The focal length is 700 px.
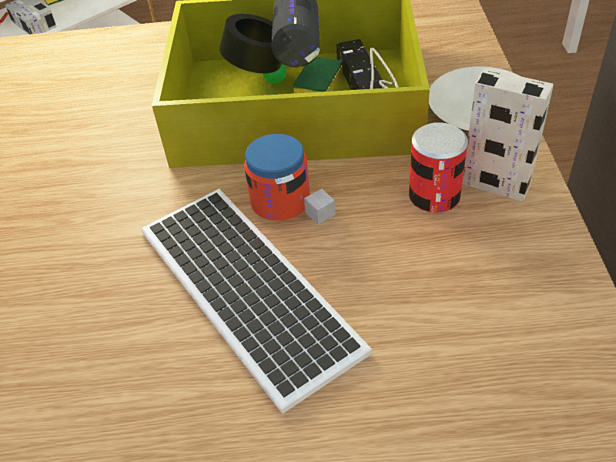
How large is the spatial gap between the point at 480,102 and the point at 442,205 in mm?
152

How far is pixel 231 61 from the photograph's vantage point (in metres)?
1.147

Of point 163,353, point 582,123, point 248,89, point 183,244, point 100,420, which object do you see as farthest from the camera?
point 582,123

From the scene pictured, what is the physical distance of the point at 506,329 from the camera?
851 mm

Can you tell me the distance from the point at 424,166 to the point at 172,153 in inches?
15.48

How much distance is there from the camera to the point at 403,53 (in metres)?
1.216

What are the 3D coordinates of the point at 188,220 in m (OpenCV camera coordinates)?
(-0.170, -0.015, 0.990)

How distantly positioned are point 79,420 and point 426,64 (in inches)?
32.58

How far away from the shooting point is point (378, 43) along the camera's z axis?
1.269 m

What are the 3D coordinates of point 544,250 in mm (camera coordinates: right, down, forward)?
(315, 26, 933)

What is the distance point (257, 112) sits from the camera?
1.020 m

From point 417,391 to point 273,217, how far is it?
0.328 meters

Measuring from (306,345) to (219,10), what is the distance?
0.665 meters

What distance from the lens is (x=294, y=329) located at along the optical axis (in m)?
0.851

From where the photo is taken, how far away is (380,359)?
0.834 metres

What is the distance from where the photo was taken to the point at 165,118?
1.027 metres

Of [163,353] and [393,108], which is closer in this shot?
[163,353]

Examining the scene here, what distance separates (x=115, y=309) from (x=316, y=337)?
27.0 cm

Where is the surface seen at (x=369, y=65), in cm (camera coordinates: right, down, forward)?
(10.5, -28.0, 118.3)

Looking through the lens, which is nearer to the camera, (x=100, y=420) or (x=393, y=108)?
(x=100, y=420)

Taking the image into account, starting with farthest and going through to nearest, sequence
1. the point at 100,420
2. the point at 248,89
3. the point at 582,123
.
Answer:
the point at 582,123
the point at 248,89
the point at 100,420

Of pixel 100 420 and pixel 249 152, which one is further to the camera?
pixel 249 152

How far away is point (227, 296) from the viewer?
892mm
